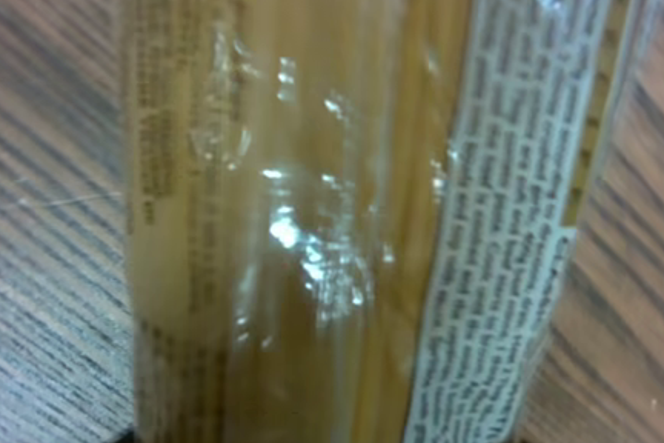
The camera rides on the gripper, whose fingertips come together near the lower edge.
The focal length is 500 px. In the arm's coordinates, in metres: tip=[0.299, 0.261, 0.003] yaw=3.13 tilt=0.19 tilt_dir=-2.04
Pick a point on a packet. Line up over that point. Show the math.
Packet: at (369, 119)
Where the gripper would land: (325, 440)
Error right in the image: about 0.007 m
Error up in the image: about 0.059 m
Image right, in the arm's axes = (cos(yaw), sin(yaw)) = (cos(3.13), sin(3.13)) = (-1.000, 0.012)
Image up, in the arm's axes = (-sin(yaw), cos(yaw)) = (-0.012, -1.000)
Move = error right * image right + error up * image up = 0.007 * (-1.000, 0.012) + 0.059 * (-0.012, -1.000) = (-0.008, -0.059) m
New position = tip + move = (0.299, 0.261) + (-0.008, -0.059) = (0.291, 0.202) m
Length of the move = sqrt((-0.008)^2 + (-0.059)^2) = 0.060 m
Lined up before moving (within 0.02 m)? 0.060 >= 0.02, so no
